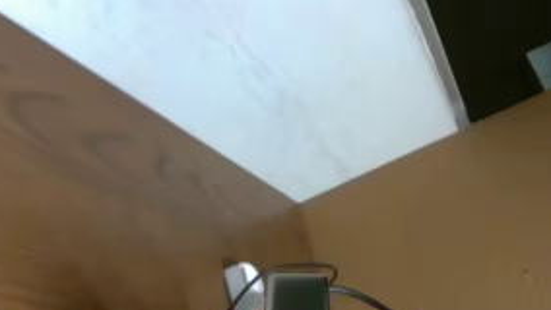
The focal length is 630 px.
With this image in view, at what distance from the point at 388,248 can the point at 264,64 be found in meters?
0.530

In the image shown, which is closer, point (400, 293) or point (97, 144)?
point (97, 144)

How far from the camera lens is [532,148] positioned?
3.765 ft

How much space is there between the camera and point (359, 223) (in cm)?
125.3

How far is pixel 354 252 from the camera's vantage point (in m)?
1.237

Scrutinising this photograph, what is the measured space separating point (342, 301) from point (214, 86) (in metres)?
0.565

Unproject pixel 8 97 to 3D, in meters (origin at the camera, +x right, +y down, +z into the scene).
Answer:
(-0.242, -0.052, 0.583)

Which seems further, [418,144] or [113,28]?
[418,144]

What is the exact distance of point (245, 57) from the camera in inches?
32.10

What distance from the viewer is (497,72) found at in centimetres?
111.3

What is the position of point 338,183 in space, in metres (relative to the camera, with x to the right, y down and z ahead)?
(0.131, 0.058, 1.295)

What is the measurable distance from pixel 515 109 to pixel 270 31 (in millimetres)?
616

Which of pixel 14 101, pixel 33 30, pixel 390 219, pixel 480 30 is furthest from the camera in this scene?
pixel 390 219

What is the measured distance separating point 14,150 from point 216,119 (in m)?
0.396

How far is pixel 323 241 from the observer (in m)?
1.276

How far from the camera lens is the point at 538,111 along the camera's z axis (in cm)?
116.4

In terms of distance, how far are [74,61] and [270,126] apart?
359 millimetres

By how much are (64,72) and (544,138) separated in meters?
0.854

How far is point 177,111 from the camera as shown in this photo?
2.886 feet

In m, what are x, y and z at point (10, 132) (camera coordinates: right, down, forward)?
(-0.233, -0.020, 0.566)

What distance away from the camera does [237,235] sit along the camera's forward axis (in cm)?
94.8

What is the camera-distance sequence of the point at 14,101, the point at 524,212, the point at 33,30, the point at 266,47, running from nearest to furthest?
the point at 14,101
the point at 33,30
the point at 266,47
the point at 524,212

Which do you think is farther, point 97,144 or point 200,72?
point 200,72
